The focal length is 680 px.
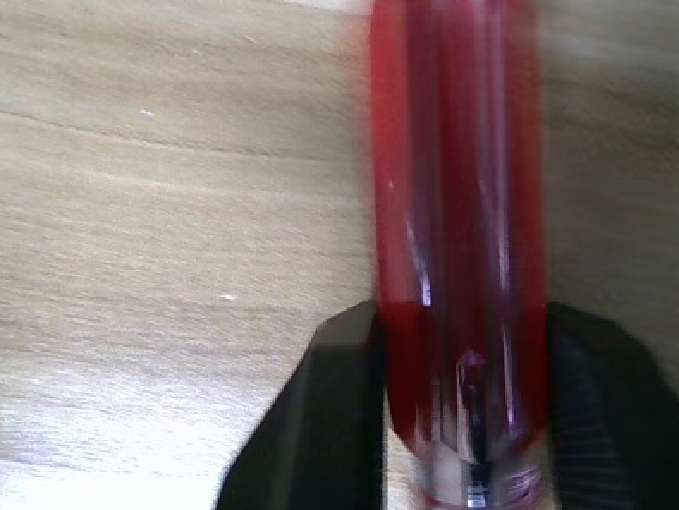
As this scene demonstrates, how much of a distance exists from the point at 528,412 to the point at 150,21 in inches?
3.04

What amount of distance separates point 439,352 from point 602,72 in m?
0.047

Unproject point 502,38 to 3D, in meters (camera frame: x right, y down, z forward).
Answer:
(0.020, -0.027, 0.082)

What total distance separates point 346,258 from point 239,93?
0.029 meters

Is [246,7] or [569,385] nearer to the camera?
[569,385]

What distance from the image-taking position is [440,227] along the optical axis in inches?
3.31

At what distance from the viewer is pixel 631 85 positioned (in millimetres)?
95

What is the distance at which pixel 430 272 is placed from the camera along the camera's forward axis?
8.5 cm

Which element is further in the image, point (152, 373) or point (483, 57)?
point (152, 373)

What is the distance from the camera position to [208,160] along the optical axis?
0.339 ft

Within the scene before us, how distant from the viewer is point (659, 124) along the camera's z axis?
95 millimetres

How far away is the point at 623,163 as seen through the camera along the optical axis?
0.096 m

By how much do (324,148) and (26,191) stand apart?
0.149 ft

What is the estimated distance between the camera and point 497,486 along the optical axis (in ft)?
0.290

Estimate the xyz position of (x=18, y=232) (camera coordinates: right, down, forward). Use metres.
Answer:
(-0.048, -0.003, 0.107)

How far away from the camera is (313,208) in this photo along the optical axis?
0.102 m

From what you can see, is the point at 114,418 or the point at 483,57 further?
the point at 114,418

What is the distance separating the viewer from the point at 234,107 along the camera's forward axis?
0.102m

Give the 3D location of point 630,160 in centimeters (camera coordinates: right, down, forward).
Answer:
(4.2, -1.4, 9.6)

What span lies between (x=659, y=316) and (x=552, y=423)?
25mm

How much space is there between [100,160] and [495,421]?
69mm
